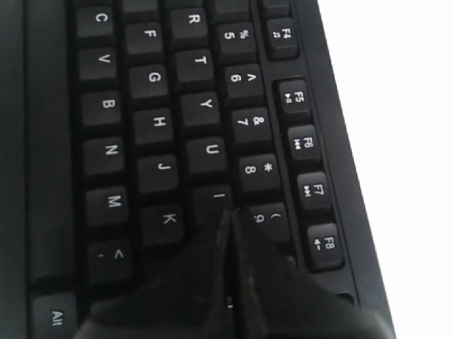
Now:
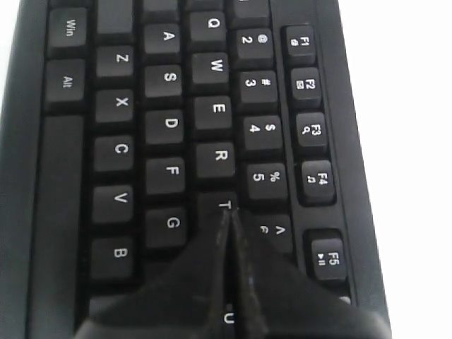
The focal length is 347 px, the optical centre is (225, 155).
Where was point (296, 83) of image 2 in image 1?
out of view
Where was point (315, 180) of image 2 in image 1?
[280, 35]
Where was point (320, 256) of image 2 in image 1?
[288, 95]
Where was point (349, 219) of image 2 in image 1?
[312, 68]
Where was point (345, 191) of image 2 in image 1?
[307, 45]
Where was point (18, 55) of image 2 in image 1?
out of view
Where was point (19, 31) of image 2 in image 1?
out of view
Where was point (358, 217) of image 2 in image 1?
[319, 66]
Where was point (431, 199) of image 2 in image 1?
[384, 61]
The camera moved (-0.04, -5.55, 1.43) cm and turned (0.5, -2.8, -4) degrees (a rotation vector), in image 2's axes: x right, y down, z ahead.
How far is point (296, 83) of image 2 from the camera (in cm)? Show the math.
Match in image 1: out of view, so can't triangulate
Depth ≈ 13.8 cm
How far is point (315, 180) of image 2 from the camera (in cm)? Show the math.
Match in image 1: (280, 35)
Lens distortion: small
Without the rotation = (280, 35) rotated by (-0.5, 2.8, 4) degrees = (306, 42)
Shift in y = 42 - 180 = -138 px
Pixels from centre = 42 - 155 = -113 px
Depth = (focal length * move down - pixels from centre * move ahead) / shift = (347 * (-5.55) - (-113) * 1.43) / (-138) = (-1925.85 - (-161.59)) / (-138) = -1764.26 / (-138) = 12.8 cm
